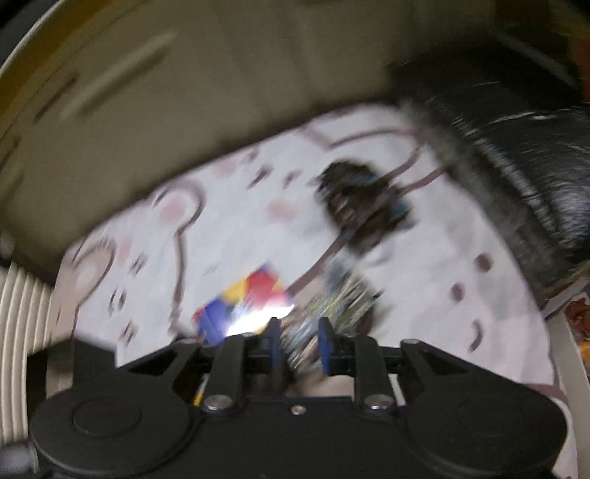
Input: Tell me how far into the scene point (70, 251) sits, measured from the camera.
a) 0.433 metres
b) 0.739 metres
Output: a)
Input: Can you tell how far point (446, 232) is from the camera?
a) 0.363 metres
b) 0.254 metres
Output: b)
Input: Work out how far point (262, 274) is from the camera's viewpoint.
a) 0.167 metres
b) 0.263 metres
Output: b)
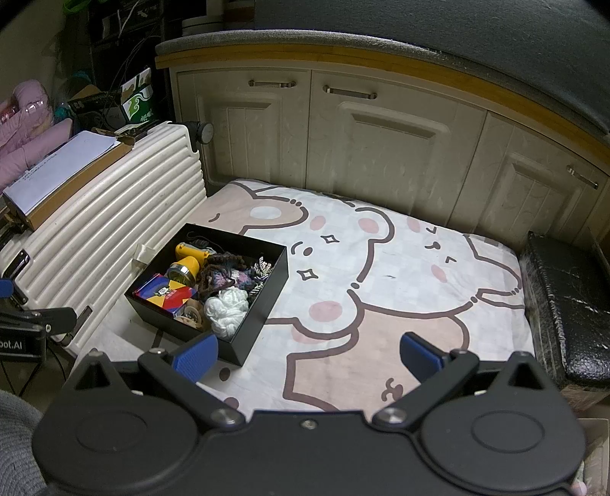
Input: Tell me how far into the scene point (232, 378) sits, measured from the camera.
a) 1.290 metres
b) 0.349 metres
c) 0.834 metres
d) 0.539 metres
Output: b)
Input: Can you tell how far point (329, 205) is from the camera?
a) 0.615 metres
b) 0.986 metres
Output: a)
Input: Work out how far point (341, 285) is from the camera's viewpoint.
a) 0.247 metres
b) 0.466 metres
Output: b)
